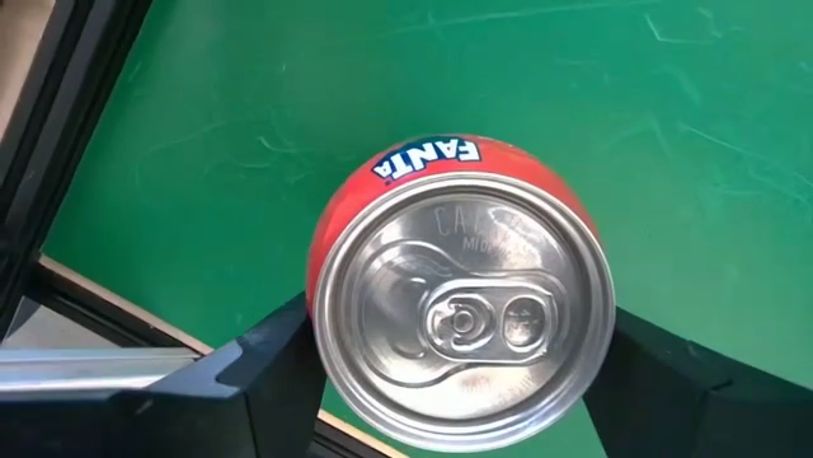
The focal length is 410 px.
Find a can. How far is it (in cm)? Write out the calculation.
Location: (461, 298)
Endpoints: (317, 340), (599, 246)
Size in the image = sqrt((599 - 317)^2 + (340 - 246)^2) = 297 px
Real size: about 5.5 cm
Depth = focal length * real size / size in the image = 410 * 5.5 / 297 = 7.6 cm
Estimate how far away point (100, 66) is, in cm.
18.0
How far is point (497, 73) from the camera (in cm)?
18.2
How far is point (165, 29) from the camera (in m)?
0.18
